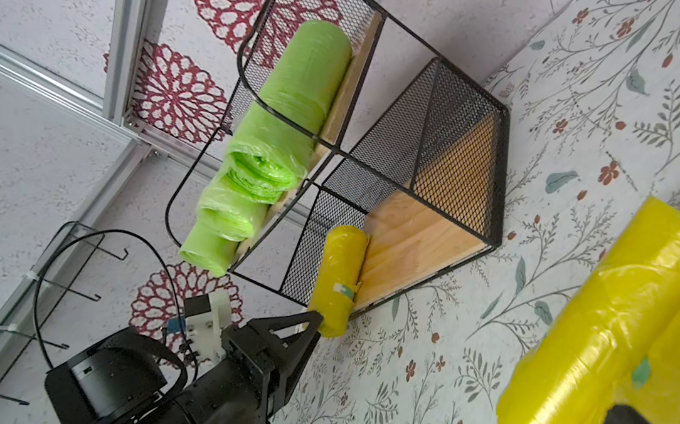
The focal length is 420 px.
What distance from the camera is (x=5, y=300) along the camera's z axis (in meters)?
0.71

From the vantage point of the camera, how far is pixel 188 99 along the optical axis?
2.585 feet

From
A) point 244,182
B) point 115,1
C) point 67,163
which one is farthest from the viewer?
point 67,163

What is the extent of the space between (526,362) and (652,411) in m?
0.07

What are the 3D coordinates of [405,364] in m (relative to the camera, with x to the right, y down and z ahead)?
(0.067, 0.137, 0.406)

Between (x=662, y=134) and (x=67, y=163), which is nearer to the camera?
(x=662, y=134)

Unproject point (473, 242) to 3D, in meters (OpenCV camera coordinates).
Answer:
(0.121, 0.025, 0.360)

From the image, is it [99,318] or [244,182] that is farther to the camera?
[99,318]

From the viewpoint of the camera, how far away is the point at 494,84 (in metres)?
0.49

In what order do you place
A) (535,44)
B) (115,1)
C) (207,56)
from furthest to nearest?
(207,56) → (115,1) → (535,44)

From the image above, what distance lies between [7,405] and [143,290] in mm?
201

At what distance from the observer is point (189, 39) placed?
0.68 metres

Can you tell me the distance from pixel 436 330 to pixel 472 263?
67mm

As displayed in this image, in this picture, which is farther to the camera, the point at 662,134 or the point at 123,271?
the point at 123,271

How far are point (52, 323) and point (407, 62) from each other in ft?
2.04

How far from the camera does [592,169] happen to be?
27.8 cm

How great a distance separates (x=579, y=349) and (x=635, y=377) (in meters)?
0.03

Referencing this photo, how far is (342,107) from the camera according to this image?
326 millimetres

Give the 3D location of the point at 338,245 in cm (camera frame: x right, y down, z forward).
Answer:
(0.5, 4.0, 57.0)

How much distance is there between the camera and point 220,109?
790 millimetres

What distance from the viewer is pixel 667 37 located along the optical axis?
26.1cm

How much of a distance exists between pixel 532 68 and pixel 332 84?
0.748 feet

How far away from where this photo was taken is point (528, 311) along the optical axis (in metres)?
0.28
